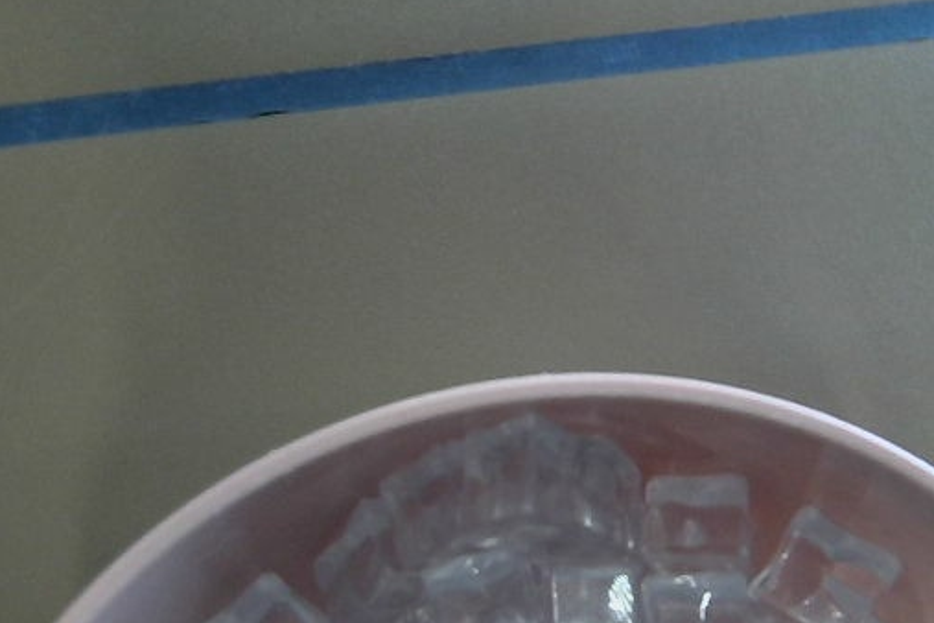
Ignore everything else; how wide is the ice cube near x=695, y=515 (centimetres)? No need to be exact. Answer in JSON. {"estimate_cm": 2}
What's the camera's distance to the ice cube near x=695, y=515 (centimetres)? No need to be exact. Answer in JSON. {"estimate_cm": 18}
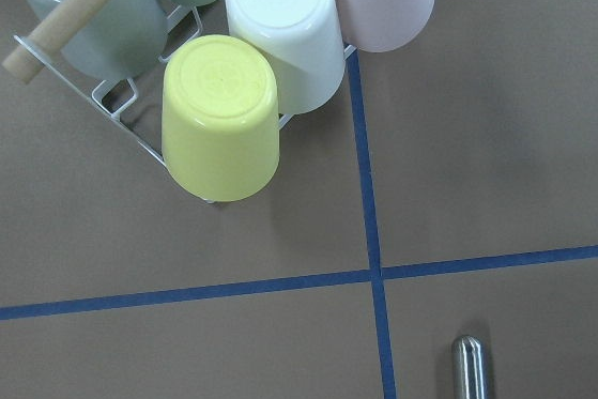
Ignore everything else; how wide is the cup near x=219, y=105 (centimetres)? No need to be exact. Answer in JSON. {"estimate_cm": 6}
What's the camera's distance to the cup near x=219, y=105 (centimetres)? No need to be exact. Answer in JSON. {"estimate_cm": 25}
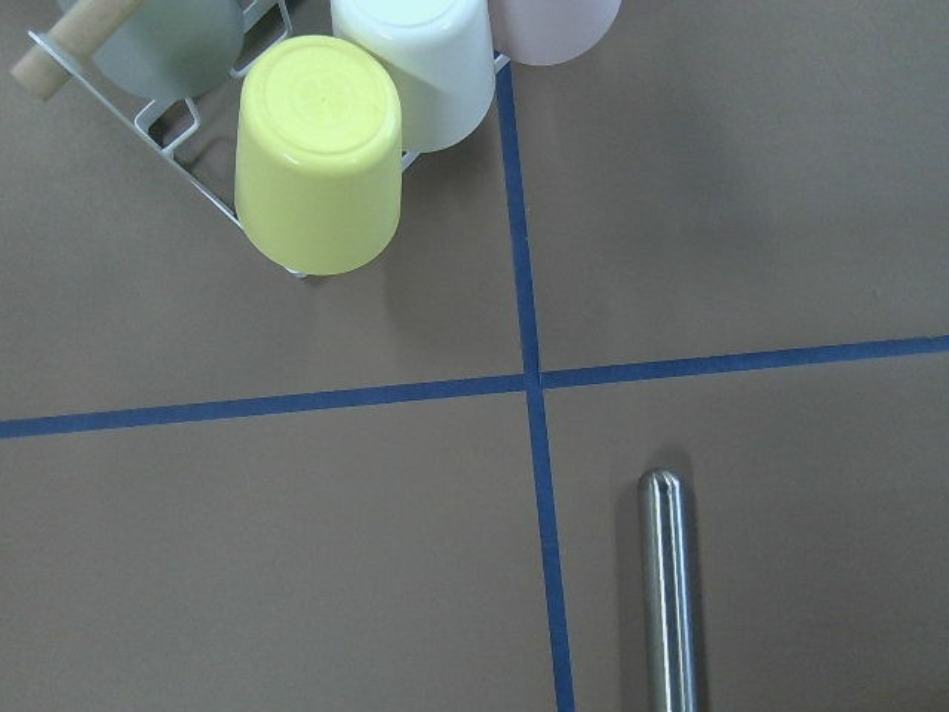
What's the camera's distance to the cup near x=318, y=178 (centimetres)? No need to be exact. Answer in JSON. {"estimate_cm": 25}
